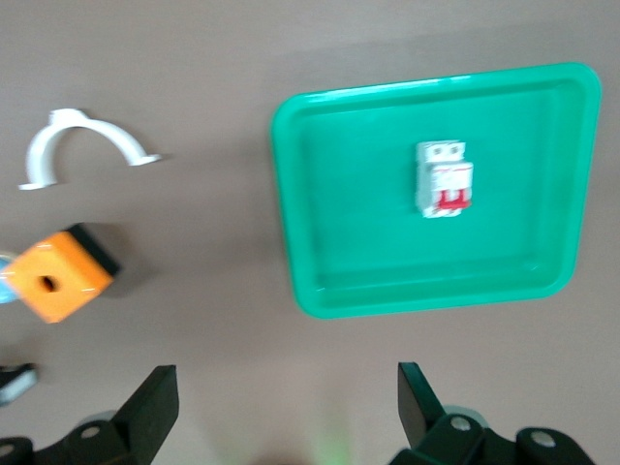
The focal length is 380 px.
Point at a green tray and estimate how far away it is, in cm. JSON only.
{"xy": [366, 256], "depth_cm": 46.3}
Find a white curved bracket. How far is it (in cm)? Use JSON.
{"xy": [68, 118], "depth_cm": 39.1}
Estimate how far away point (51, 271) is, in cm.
40.0
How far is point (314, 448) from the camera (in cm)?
58.1
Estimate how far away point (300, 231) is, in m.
0.43
